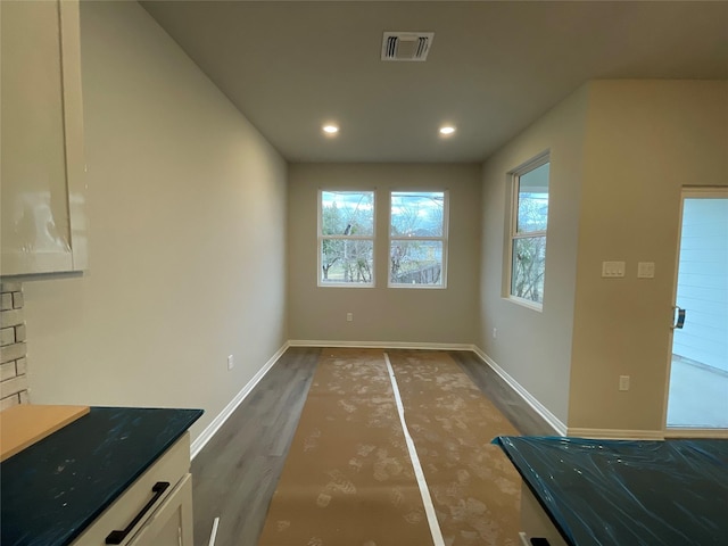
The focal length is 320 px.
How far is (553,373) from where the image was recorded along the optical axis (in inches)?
108

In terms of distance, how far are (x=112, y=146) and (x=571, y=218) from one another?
9.85ft

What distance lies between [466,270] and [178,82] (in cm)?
399

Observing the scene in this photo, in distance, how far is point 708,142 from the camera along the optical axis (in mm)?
2375

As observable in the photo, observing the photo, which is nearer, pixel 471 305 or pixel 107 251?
pixel 107 251

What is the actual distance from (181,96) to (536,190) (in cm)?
323

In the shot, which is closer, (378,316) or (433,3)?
(433,3)

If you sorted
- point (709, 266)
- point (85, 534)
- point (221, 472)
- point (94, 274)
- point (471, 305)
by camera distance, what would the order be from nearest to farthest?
point (85, 534)
point (94, 274)
point (221, 472)
point (709, 266)
point (471, 305)

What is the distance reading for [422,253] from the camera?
4.86 m

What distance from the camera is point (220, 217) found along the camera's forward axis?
2586 millimetres

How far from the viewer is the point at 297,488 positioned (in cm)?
192

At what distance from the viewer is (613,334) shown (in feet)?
8.14

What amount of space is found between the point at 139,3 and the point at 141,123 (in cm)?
59

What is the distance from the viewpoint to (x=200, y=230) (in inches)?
90.4

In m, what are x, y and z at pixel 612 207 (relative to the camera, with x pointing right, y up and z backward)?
(1.87, 0.49, -2.43)

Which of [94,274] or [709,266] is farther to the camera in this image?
[709,266]

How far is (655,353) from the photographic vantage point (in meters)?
2.46

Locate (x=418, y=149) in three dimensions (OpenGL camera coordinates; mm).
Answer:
(669, 1529, -4004)

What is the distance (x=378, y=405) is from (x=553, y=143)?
2.80m

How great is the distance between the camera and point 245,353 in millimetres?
3154

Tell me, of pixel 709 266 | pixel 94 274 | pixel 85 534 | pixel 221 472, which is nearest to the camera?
pixel 85 534

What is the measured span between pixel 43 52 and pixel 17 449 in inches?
42.4

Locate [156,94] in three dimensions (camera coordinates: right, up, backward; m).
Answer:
(-1.16, 1.00, -1.81)
